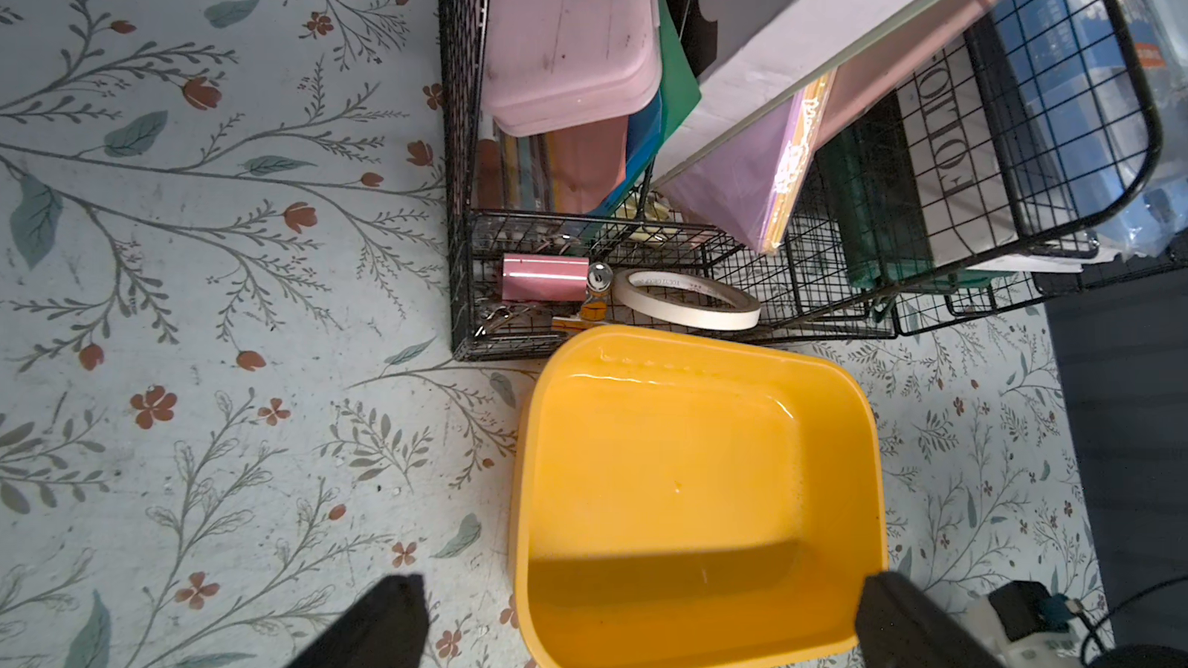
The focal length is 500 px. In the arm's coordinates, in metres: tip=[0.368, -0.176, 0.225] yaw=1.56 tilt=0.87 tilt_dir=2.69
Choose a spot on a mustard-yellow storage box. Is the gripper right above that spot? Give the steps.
Mustard-yellow storage box: at (694, 510)
Spot straight below the gripper: (462, 518)
Gap right in the picture ~ 0.147 m
Gap up in the picture ~ 0.001 m
Picture right, in the arm's axes = (cos(yaw), sin(yaw)) = (cos(1.56), sin(1.56)) = (0.011, 1.000)
Picture up, in the arm's axes = (-sin(yaw), cos(yaw)) = (-1.000, 0.011)
Move = gap right * picture right + gap up * picture up = 0.147 * (0.011, 1.000) + 0.001 * (-1.000, 0.011) = (0.001, 0.147) m
Target = tip + move = (0.368, -0.176) + (0.001, 0.147) = (0.369, -0.029) m
Length of the move = sqrt(0.001**2 + 0.147**2) = 0.147 m
Lined up (within 0.02 m)? 0.147 >= 0.02, so no
